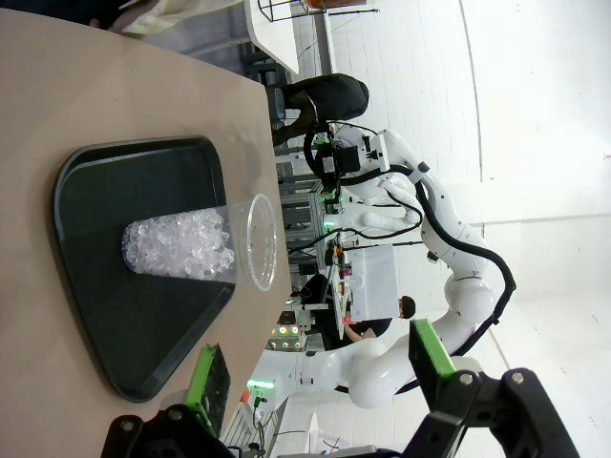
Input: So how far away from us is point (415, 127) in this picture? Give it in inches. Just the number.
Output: 147.9
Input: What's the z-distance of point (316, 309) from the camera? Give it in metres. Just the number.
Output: 2.848
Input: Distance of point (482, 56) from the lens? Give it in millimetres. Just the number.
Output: 3329
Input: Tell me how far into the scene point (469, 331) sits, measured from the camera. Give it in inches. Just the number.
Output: 29.1
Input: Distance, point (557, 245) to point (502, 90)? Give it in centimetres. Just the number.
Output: 214.7
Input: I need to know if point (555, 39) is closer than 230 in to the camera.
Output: yes
